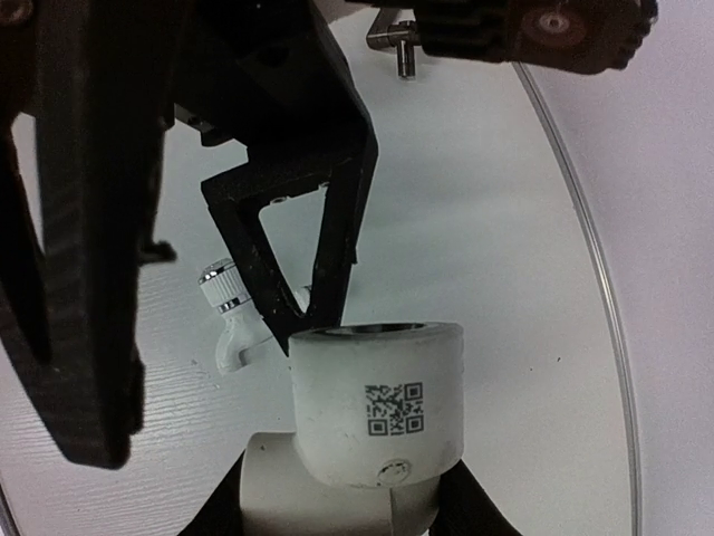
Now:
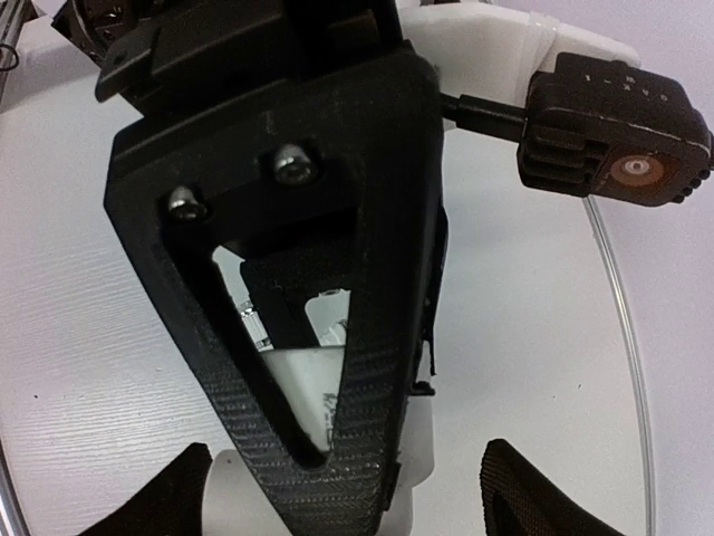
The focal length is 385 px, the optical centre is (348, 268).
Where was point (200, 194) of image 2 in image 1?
moved
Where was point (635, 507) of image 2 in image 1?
[619, 487]
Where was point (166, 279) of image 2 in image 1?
moved
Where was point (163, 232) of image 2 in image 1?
moved
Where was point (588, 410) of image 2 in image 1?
[568, 384]
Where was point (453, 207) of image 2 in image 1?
[426, 175]
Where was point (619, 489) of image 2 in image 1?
[602, 467]
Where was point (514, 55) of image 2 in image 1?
out of view
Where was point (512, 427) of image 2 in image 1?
[487, 398]
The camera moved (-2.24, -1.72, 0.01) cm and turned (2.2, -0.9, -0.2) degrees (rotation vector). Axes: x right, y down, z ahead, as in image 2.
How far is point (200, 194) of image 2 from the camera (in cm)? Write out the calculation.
Match in image 1: it moved, so can't triangulate
Depth ≈ 6.2 cm
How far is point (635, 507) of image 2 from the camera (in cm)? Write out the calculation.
Match in image 1: (619, 487)
Lens distortion: too large to triangulate
Depth ≈ 34.9 cm
